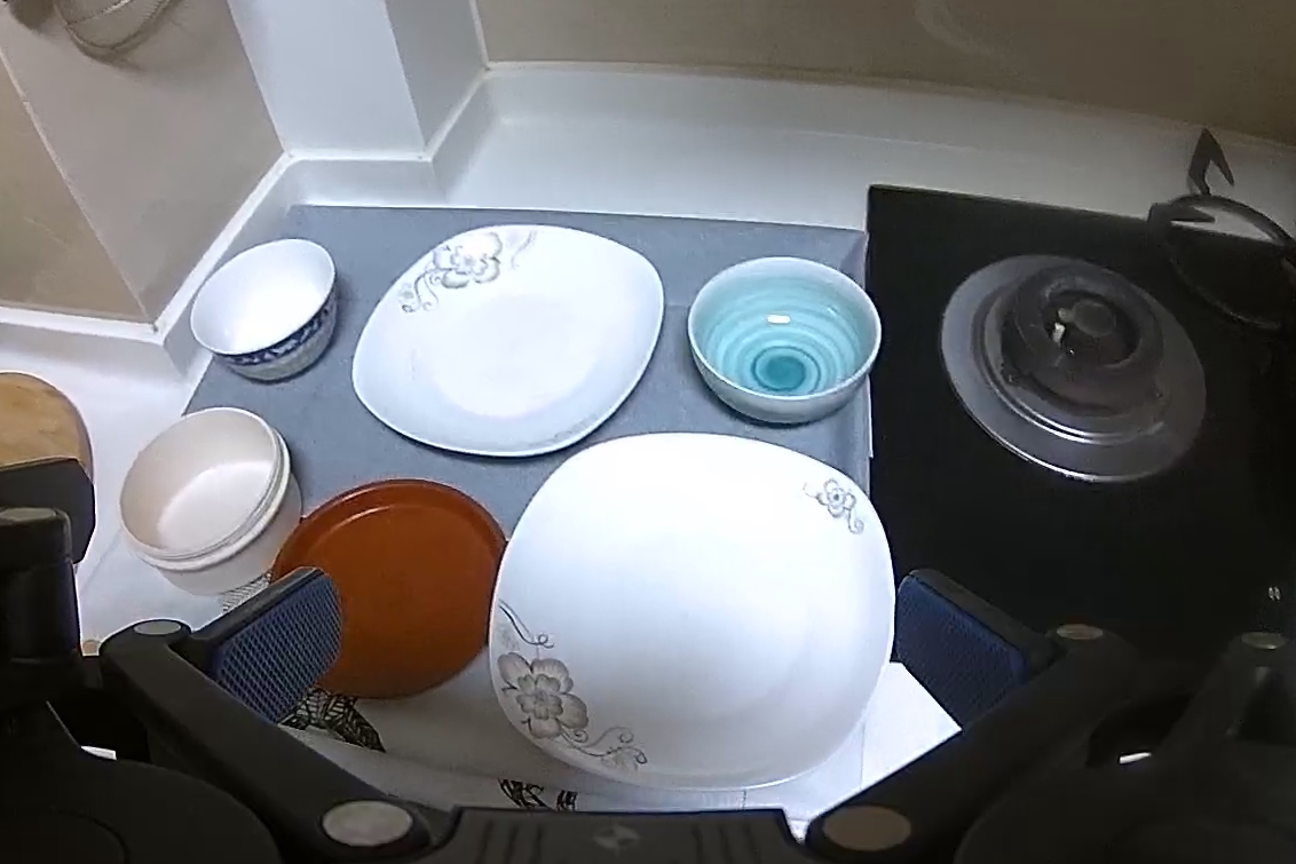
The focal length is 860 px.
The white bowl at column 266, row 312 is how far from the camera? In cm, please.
59.4 cm
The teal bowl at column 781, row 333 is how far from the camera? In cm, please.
57.1 cm
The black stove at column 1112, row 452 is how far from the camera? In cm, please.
48.8 cm
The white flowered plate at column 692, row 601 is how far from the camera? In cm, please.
46.4 cm
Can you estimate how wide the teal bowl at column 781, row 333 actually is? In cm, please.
12.1 cm
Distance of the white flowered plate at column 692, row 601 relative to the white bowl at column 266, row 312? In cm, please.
37.3 cm
